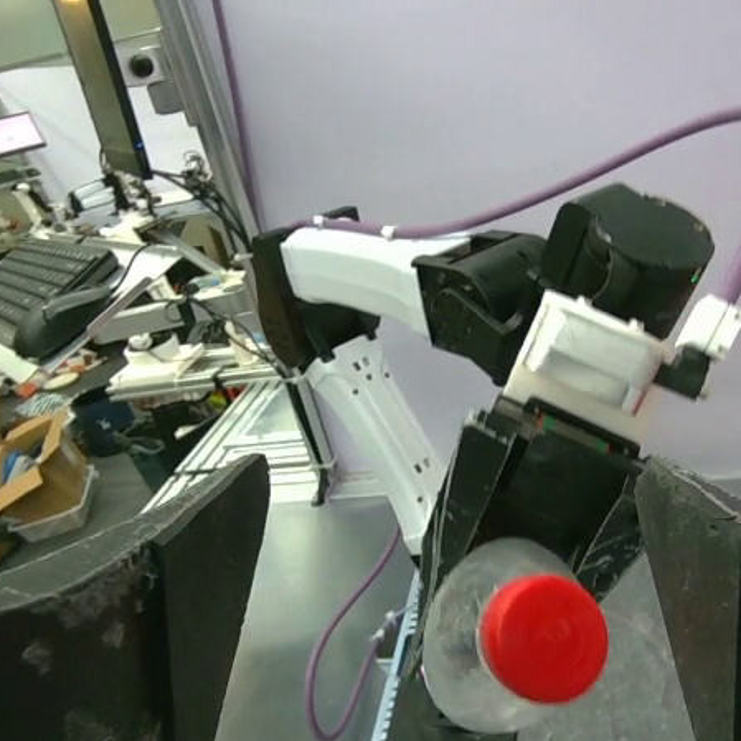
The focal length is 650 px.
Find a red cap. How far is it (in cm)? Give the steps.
Position in the image: (542, 629)
Opposite edges: (481, 638), (608, 638)
Span in the image = 608 - 481 = 127 px
Physical span ≈ 3.2 cm
Depth = focal length × physical span / span in the image = 650 × 3.2 / 127 = 16.4 cm
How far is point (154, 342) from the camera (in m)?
1.356
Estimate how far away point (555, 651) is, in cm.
16.0
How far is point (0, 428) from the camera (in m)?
2.755
